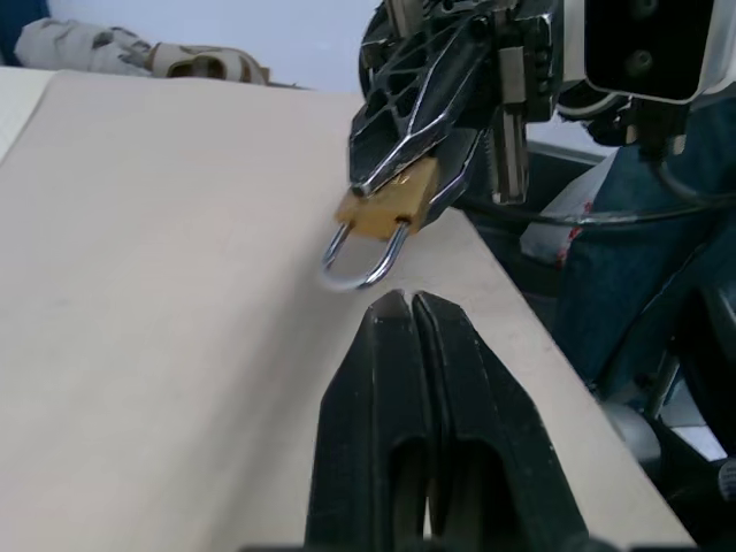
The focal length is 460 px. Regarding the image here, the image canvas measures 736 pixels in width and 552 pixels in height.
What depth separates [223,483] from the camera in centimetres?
19.5

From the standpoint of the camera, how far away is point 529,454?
60 millimetres

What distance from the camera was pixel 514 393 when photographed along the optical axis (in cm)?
6.8

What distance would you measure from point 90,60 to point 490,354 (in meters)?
1.242

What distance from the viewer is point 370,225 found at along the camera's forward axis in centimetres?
11.6

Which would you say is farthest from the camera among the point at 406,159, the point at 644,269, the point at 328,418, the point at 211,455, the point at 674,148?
the point at 644,269

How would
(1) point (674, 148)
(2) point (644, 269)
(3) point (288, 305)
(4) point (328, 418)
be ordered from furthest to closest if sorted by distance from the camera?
(2) point (644, 269), (3) point (288, 305), (1) point (674, 148), (4) point (328, 418)

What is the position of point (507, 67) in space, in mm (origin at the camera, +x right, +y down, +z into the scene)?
(44, -67, 144)

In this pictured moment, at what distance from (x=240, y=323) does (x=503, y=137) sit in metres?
0.178

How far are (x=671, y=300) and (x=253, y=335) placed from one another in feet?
2.347

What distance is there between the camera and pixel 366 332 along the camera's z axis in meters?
0.079

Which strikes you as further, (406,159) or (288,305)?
(288,305)

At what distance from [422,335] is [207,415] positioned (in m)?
0.174

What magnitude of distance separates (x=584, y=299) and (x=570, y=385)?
0.605 m

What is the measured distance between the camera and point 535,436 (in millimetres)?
63

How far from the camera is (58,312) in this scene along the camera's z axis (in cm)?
24.5

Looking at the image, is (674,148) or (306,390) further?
(306,390)

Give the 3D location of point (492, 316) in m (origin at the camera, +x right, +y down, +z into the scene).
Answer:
(0.085, 0.028, 0.313)

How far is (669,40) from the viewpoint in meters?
0.135

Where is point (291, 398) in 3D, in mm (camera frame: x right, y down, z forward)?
(-40, 63, 235)

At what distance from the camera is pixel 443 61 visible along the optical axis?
12.7cm

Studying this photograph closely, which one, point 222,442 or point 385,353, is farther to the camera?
point 222,442

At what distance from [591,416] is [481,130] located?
0.646 ft
